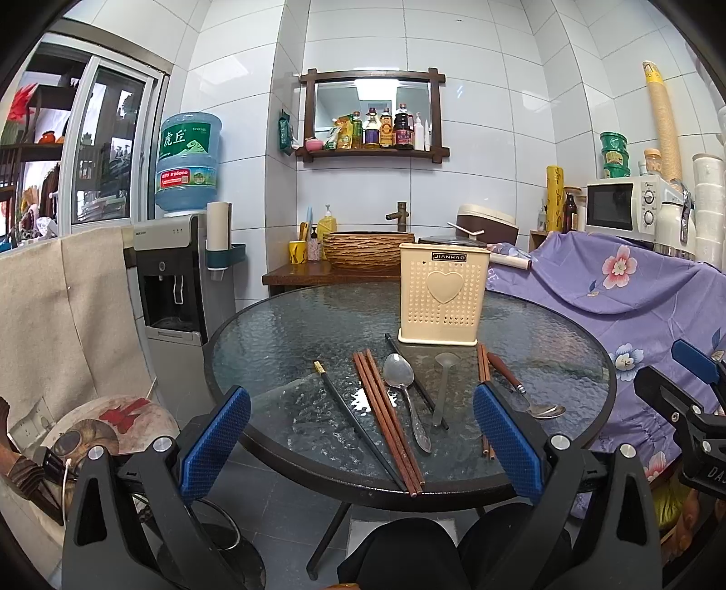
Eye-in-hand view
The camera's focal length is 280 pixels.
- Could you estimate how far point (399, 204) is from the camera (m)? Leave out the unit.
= 1.264
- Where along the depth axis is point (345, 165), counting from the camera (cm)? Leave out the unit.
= 130.3
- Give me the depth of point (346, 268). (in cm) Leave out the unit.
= 107.5
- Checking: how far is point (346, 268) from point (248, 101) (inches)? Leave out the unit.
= 33.6
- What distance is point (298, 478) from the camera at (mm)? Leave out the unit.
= 200
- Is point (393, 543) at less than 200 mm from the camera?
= no
